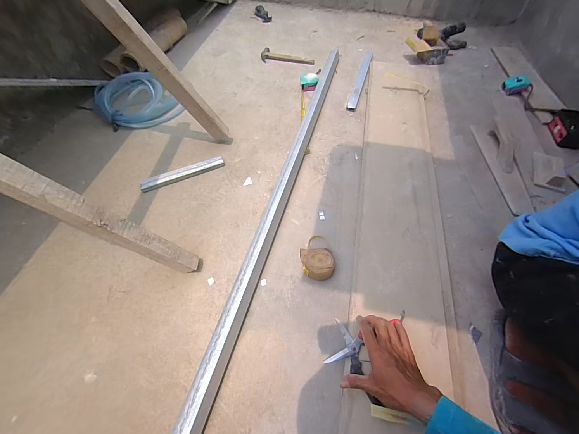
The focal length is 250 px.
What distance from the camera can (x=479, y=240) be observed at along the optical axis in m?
0.694

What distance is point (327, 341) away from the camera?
0.540 m

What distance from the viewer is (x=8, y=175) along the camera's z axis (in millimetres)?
355

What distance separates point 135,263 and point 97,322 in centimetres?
14.7

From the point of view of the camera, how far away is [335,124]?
39.58 inches

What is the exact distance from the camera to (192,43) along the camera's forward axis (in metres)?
1.458

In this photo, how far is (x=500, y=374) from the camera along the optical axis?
49.1 centimetres

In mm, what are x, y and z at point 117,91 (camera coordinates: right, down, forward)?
(-705, -513, 1031)

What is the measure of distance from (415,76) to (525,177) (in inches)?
27.49

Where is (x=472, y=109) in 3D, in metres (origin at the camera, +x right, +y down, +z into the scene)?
(0.840, -0.492, 1.158)

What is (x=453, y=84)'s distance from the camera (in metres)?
1.269

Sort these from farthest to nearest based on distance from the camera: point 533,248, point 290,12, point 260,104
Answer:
point 290,12 → point 260,104 → point 533,248

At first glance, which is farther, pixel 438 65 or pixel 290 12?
pixel 290 12

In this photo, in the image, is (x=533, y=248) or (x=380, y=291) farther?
(x=380, y=291)

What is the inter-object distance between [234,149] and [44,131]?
705mm

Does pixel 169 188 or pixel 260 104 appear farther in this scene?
pixel 260 104

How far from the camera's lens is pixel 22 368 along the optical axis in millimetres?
509

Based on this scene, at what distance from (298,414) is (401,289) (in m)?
0.334

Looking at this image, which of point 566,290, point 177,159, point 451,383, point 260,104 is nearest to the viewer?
point 566,290

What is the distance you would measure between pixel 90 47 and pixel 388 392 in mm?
1599

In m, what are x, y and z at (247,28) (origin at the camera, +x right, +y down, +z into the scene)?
(-0.274, -1.229, 1.640)

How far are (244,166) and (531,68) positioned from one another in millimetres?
1883

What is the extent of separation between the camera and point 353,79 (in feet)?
4.040
